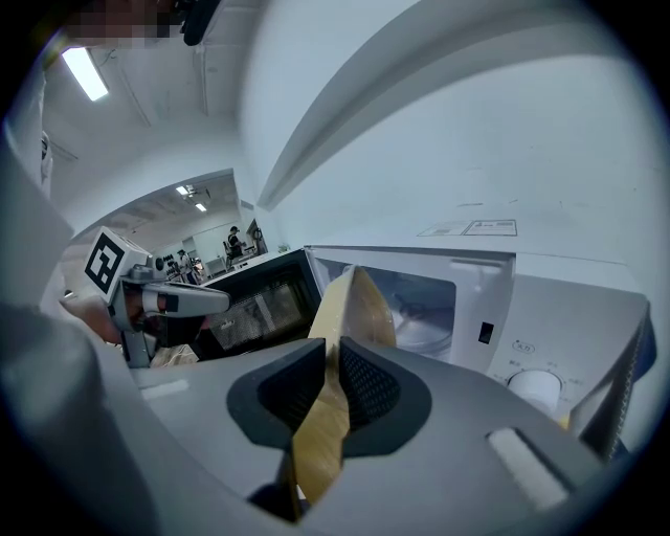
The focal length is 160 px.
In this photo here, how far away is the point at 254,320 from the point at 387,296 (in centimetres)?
35.0

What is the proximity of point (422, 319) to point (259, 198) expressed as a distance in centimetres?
196.9

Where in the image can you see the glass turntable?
[424,315]

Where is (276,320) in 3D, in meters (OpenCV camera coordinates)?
(-0.141, 0.141, 0.361)

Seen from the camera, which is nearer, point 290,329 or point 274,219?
point 290,329

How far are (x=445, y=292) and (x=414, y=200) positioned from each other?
1.025 feet

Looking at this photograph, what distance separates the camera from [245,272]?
30.2 cm

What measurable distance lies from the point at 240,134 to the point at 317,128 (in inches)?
77.93

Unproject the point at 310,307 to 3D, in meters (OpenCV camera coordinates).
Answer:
(-0.060, 0.108, 0.378)

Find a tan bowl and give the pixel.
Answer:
(350,308)

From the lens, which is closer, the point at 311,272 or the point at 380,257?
the point at 380,257

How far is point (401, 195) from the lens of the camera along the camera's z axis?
0.502 m

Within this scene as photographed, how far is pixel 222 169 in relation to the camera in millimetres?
1742

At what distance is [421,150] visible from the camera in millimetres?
380

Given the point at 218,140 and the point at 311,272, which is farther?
the point at 218,140

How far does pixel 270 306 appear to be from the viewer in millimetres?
349

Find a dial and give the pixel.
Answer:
(537, 384)

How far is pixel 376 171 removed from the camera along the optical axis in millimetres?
544

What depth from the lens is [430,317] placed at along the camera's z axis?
0.293 meters

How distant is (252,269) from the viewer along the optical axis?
308 mm
